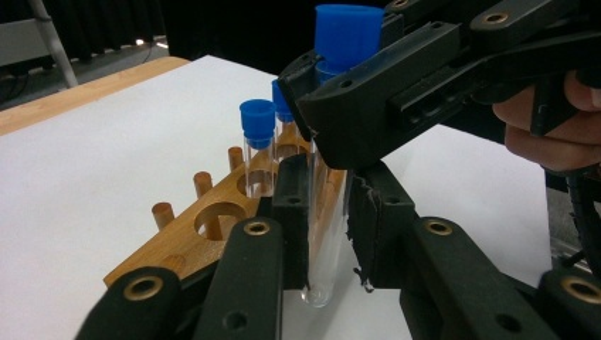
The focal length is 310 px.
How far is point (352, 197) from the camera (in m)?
0.085
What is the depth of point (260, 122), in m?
0.136
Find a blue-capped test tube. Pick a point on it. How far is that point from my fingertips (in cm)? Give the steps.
Where the fingertips would meet: pixel (326, 190), depth ≈ 11.4 cm
Blue-capped test tube: pixel (257, 109), depth ≈ 13.9 cm
Forward = object depth − fingertip depth = 13.9 − 11.4 = 2.5 cm
Right of the fingertips ≈ -2.9 cm
Down from the fingertips ≈ -3.5 cm
Distance = √(forward² + right² + down²) = √(2.5² + (-2.9)² + (-3.5)²) = 5.2 cm
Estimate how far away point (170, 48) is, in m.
1.391
